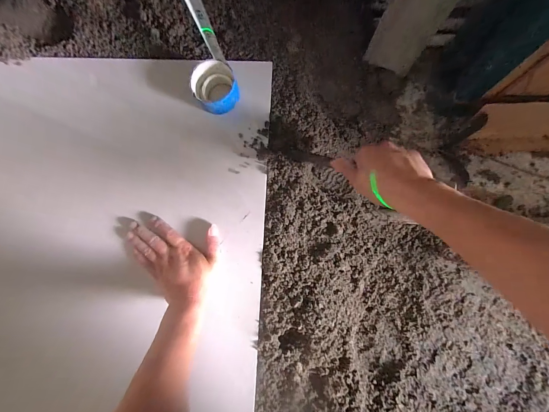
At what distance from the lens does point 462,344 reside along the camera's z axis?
0.468 meters

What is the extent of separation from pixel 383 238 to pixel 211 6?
1.685 feet

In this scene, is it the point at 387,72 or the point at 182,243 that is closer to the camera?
the point at 182,243

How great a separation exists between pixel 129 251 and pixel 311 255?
311mm

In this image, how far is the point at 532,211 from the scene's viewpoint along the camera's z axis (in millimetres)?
477

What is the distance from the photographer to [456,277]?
0.475 metres

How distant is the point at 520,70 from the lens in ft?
1.237

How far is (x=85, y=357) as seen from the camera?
1557 mm

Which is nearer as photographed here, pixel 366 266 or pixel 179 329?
pixel 179 329

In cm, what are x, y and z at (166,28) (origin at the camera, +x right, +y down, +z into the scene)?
(-19.4, -31.9, 46.0)

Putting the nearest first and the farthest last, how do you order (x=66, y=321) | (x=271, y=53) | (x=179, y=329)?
(x=179, y=329) < (x=271, y=53) < (x=66, y=321)

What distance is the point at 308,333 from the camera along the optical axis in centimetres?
43.3

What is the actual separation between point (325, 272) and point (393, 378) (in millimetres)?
229

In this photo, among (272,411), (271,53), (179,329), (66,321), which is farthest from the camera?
(66,321)

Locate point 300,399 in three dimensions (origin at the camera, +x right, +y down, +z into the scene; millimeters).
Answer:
(43, 319, 422)

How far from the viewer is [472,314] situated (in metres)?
0.472

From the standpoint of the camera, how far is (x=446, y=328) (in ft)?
1.539

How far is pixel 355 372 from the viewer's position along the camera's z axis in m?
0.441

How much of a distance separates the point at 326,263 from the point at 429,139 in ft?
1.014

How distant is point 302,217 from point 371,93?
28.0 centimetres

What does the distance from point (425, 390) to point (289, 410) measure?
25.2cm

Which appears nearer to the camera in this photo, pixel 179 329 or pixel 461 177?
pixel 179 329

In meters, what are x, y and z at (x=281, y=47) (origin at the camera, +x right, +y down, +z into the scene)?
(0.012, -0.288, 0.466)
